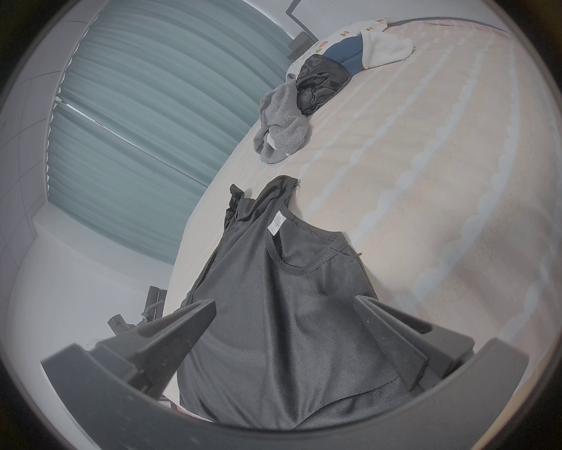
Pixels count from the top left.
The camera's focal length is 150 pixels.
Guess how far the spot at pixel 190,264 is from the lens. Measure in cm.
About 58.0 cm.
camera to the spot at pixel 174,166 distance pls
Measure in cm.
Close to 131.4 cm.
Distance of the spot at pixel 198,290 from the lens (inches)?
I'd say 14.1 in.
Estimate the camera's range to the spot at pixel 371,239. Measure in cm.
I'd say 12.6 cm.
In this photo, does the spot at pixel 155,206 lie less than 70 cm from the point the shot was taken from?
No
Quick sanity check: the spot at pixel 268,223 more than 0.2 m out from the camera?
Yes
